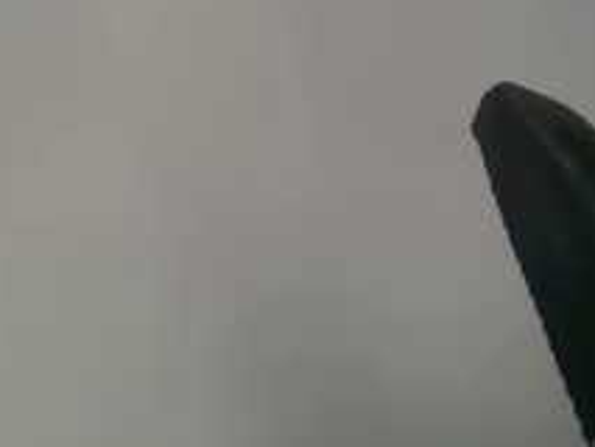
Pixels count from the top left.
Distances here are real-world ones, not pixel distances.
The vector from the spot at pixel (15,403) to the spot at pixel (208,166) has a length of 11.1 centimeters.
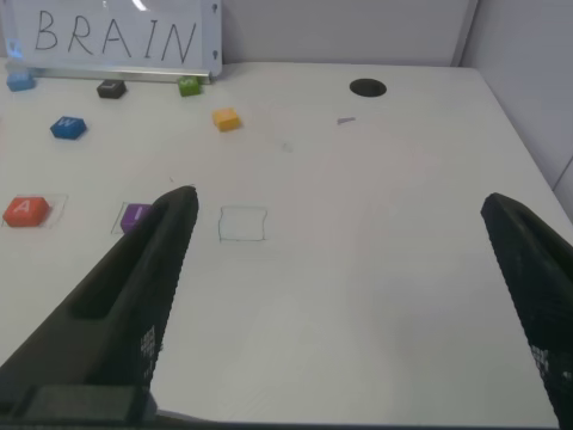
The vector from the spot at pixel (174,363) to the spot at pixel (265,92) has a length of 43.0 centimeters.
